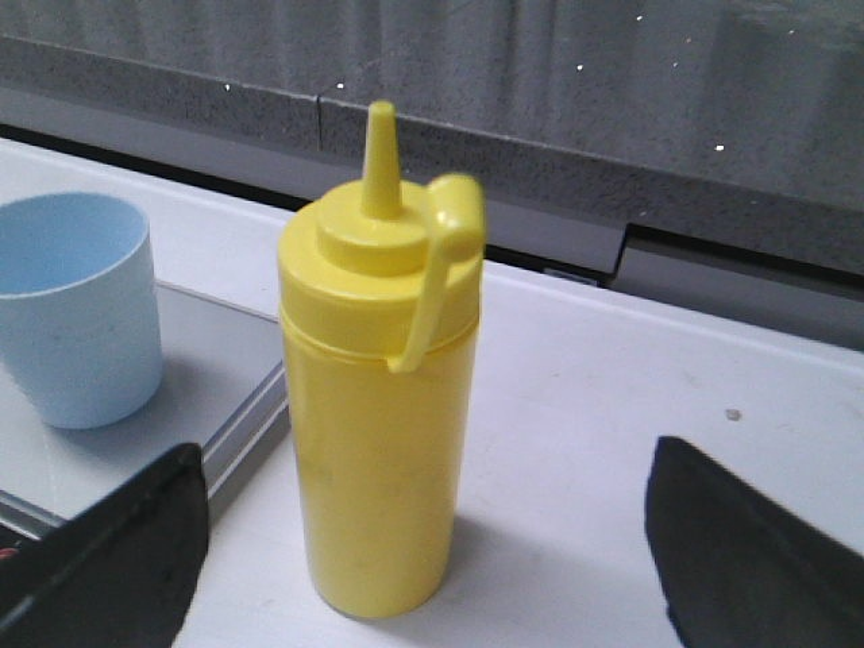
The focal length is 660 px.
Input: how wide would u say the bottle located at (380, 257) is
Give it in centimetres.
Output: 5.6 centimetres.
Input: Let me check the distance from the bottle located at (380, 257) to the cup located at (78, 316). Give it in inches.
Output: 5.6 inches.
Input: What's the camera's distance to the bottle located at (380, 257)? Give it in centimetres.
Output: 17.5 centimetres.
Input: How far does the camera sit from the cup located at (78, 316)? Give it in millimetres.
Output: 251 millimetres.
